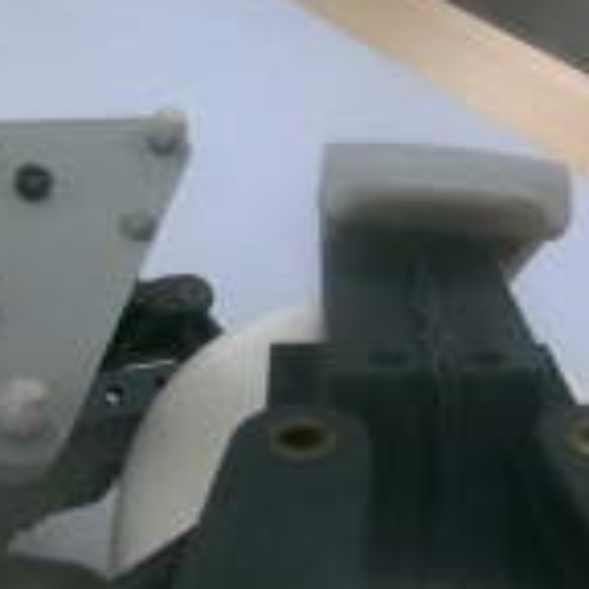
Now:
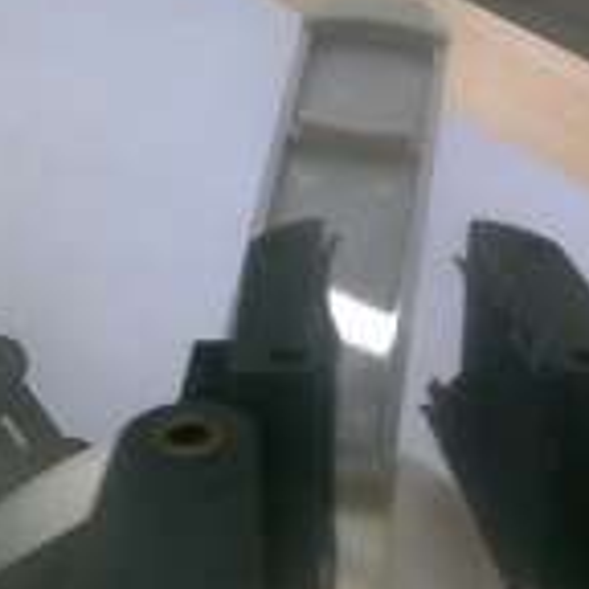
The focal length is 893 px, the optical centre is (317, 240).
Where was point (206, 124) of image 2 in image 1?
[269, 128]
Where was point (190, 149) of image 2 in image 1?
[256, 148]
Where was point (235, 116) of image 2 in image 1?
[294, 121]
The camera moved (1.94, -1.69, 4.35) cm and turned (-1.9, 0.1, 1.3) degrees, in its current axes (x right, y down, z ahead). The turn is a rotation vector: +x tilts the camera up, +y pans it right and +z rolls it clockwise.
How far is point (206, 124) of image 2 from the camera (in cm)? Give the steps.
In image 1: (269, 128)
Lens distortion: small
Without the rotation = (269, 128) rotated by (1.9, -0.1, -1.3) degrees = (264, 99)
Shift in x = 264 - 206 = 58 px
Pixels from centre = 264 - 317 = -53 px
Depth = (focal length * move right - pixels from centre * move ahead) / shift = (893 * 1.94 - (-53) * 4.35) / 58 = (1732.42 - (-230.55)) / 58 = 1962.97 / 58 = 33.8 cm
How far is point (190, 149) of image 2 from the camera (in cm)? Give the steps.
In image 1: (256, 148)
Lens distortion: small
Without the rotation = (256, 148) rotated by (1.9, -0.1, -1.3) degrees = (252, 119)
Shift in x = 252 - 190 = 62 px
Pixels from centre = 252 - 317 = -65 px
Depth = (focal length * move right - pixels from centre * move ahead) / shift = (893 * 1.94 - (-65) * 4.35) / 62 = (1732.42 - (-282.75)) / 62 = 2015.17 / 62 = 32.5 cm
